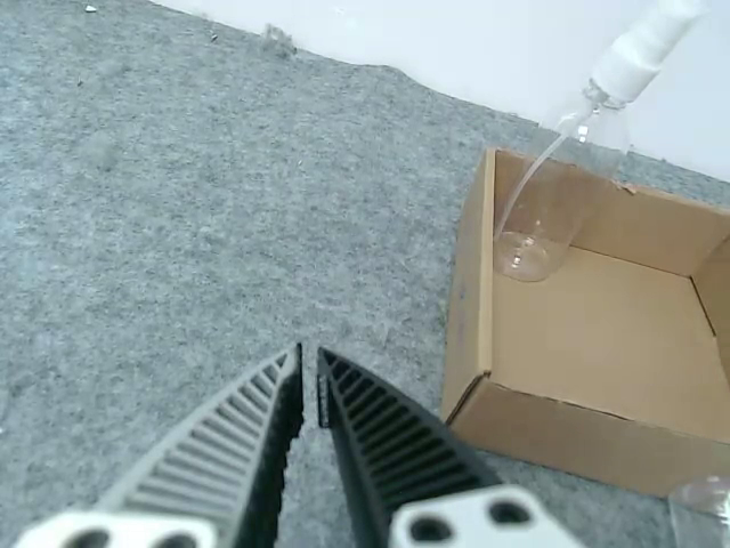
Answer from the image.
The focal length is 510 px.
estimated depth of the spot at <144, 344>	24.1 cm
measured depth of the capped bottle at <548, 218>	29.8 cm
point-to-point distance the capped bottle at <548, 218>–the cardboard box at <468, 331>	10.5 cm
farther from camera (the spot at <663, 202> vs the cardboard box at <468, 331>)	the spot at <663, 202>
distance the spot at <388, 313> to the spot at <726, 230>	22.1 cm
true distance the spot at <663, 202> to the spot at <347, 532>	26.7 cm
